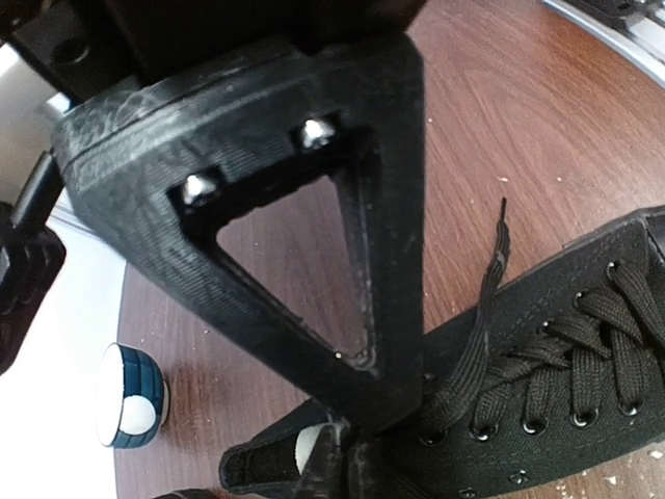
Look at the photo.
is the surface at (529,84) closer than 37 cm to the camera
yes
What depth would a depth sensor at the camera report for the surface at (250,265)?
30.1 cm
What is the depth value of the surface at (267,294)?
6.6 cm
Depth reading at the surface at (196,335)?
32.2 cm
